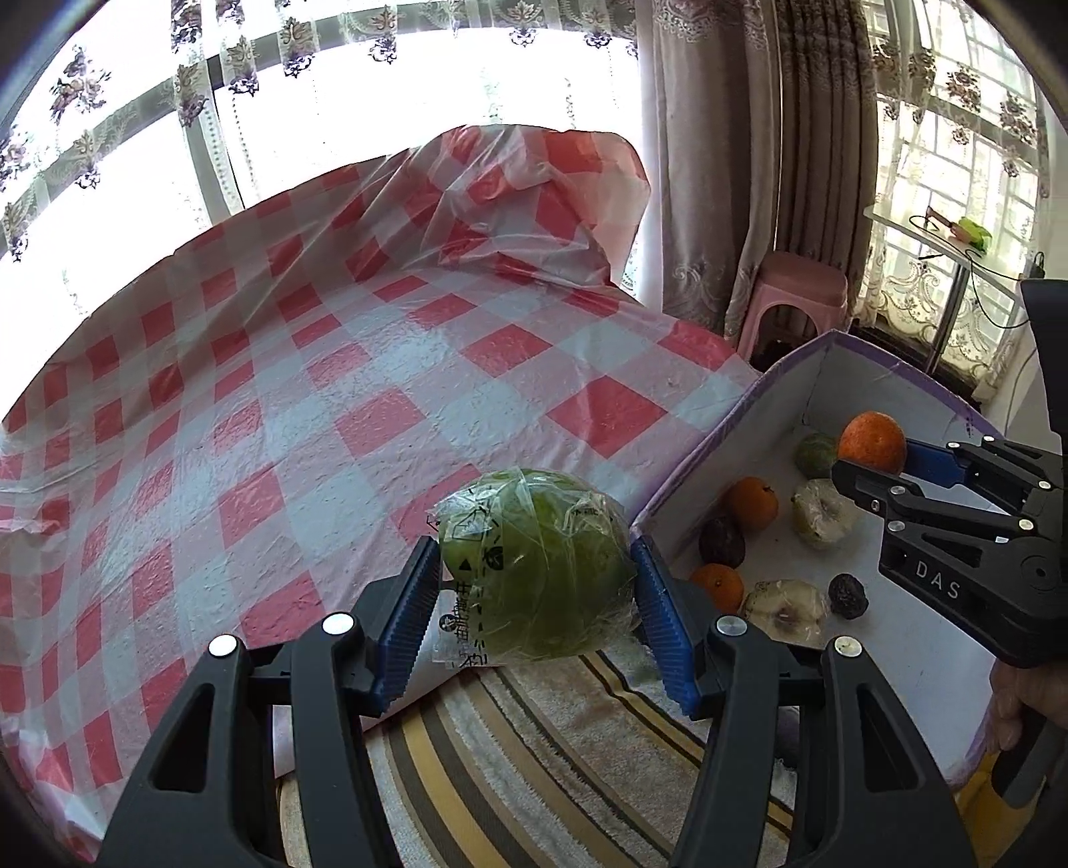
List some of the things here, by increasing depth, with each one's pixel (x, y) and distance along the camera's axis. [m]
- plastic-wrapped pear: [791, 611], 0.212 m
- dark purple fruit: [846, 595], 0.218 m
- dark purple fruit: [721, 541], 0.270 m
- pink plastic stool: [819, 290], 0.848 m

